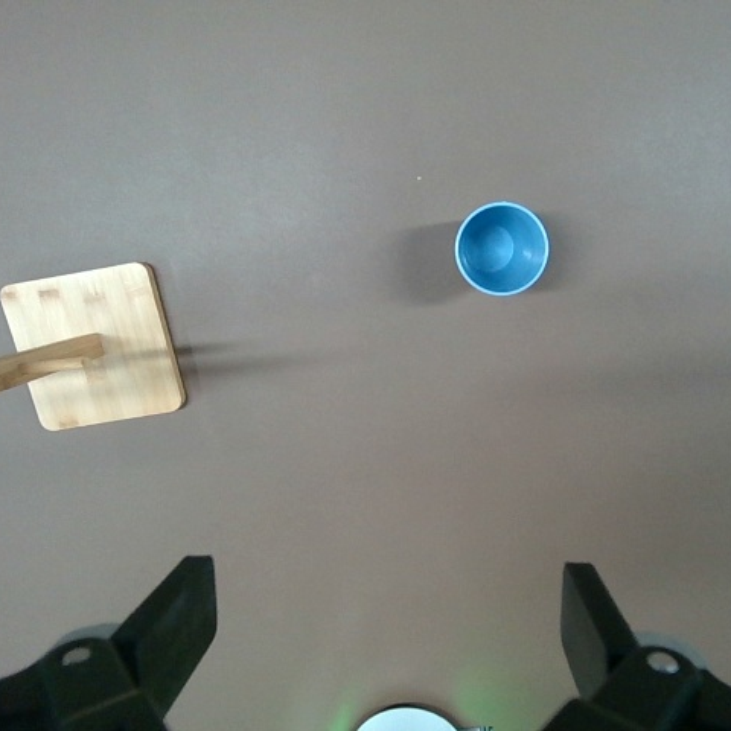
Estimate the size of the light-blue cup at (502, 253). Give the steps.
Real size ≈ 8.3 cm
Edge pixels: (502, 201), (502, 294)
Apparent size = 294 − 201 = 93 px
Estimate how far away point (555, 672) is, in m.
0.709
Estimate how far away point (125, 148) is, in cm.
58.3
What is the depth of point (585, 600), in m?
0.130
